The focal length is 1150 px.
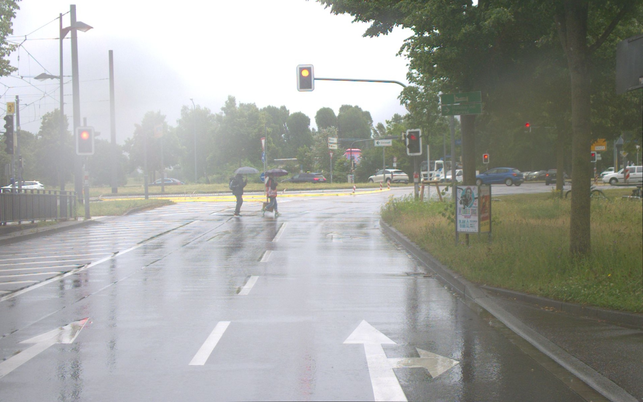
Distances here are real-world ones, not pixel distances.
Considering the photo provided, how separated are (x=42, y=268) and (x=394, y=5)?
33.2ft

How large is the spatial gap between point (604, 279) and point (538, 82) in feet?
34.1

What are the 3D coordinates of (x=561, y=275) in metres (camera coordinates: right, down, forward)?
(3.10, 1.00, 14.70)

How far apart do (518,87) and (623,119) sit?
29.5 meters

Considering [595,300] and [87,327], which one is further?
[595,300]

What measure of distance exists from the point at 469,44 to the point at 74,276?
966 cm

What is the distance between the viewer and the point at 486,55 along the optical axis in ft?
75.2

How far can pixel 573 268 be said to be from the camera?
1490 cm

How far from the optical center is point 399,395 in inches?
318

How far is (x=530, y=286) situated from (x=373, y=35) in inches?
476

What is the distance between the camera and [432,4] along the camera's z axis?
23653 millimetres

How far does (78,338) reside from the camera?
1101 centimetres

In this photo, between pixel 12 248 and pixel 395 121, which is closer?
pixel 12 248

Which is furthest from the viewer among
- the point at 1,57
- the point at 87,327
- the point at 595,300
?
the point at 1,57

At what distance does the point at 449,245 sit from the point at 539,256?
661 centimetres

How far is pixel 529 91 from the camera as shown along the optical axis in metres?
25.6

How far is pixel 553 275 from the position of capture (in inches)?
580

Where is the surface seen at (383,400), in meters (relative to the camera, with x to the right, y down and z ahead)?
(0.45, 1.40, 7.98)

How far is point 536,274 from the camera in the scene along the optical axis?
15.1 m

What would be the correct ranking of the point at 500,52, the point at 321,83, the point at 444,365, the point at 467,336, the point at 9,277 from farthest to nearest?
1. the point at 321,83
2. the point at 500,52
3. the point at 467,336
4. the point at 9,277
5. the point at 444,365

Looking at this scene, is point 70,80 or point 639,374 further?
point 70,80

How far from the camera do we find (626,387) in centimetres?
825

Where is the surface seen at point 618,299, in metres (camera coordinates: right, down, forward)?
(3.22, 1.10, 12.34)
